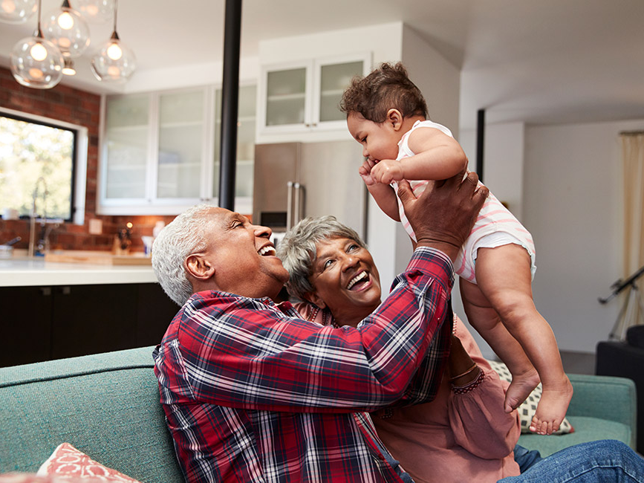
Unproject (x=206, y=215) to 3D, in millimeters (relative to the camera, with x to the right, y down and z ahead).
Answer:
(-270, -61, 1397)

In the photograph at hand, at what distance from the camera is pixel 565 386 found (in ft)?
3.99

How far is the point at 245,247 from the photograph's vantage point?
4.51 ft

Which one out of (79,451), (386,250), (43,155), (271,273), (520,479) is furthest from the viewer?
(43,155)

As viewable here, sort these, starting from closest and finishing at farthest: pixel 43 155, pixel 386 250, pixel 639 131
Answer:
pixel 386 250, pixel 43 155, pixel 639 131

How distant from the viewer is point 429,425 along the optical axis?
56.1 inches

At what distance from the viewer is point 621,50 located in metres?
4.90

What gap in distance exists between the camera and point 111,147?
6289 millimetres

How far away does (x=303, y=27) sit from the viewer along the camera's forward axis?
4.64 metres

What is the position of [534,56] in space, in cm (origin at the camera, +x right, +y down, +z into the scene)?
(181, -158, 508)

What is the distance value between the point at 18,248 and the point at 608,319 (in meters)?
6.58

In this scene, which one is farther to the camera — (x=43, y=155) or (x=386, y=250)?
(x=43, y=155)

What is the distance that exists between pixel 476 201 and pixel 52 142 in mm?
5677

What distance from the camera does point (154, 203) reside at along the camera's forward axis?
593cm

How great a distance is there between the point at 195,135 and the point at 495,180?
3816mm

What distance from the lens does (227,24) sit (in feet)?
9.54

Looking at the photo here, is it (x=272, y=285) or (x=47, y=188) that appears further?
(x=47, y=188)

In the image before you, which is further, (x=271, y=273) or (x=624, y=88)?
(x=624, y=88)

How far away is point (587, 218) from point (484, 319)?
672cm

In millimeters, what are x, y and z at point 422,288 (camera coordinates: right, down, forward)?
(184, 86, 1091)

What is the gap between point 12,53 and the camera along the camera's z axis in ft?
8.45

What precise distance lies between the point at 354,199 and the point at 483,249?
3210 mm

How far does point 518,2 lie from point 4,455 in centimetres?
404
